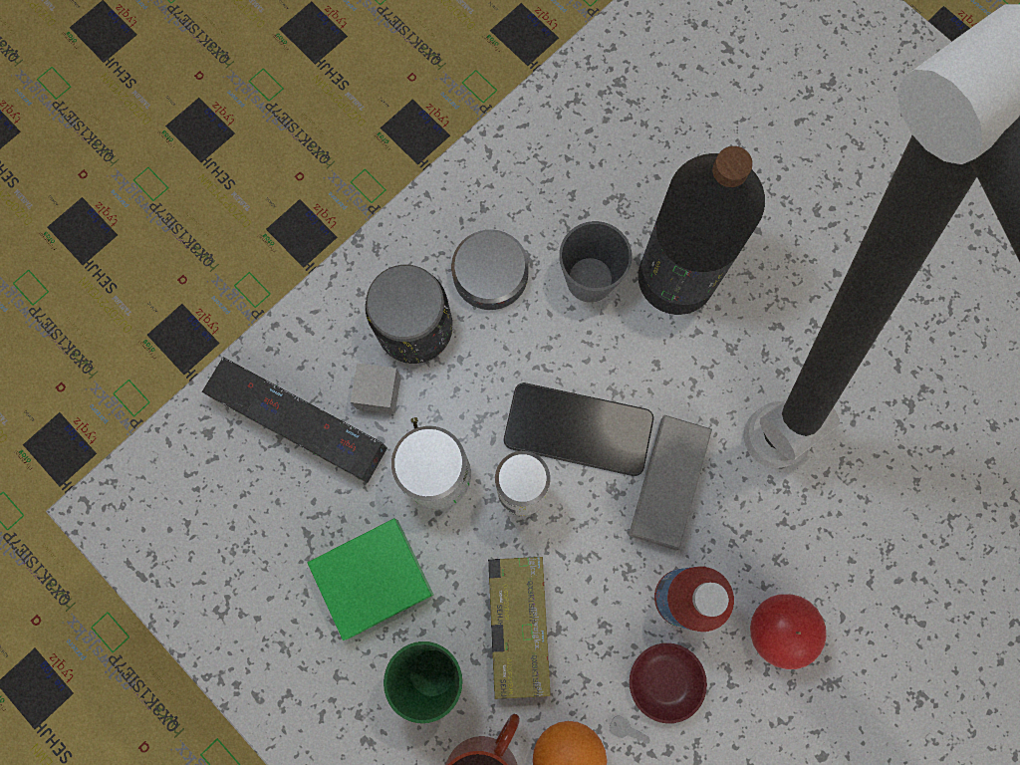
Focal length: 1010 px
- depth gap the surface at (41, 247) vs the block seen at (670, 482): 82.9cm
- estimated depth of the can seen at (490, 269): 110.5cm
- straight-line distance the box seen at (295, 419) to the block seen at (670, 482): 40.1cm
- the surface at (311, 140) camera distance: 192.9cm
- estimated depth of the box seen at (295, 419): 106.7cm
- camera range to the surface at (639, 206): 115.5cm
- greater camera distance (the surface at (19, 439), the surface at (763, 403)): the surface at (19, 439)
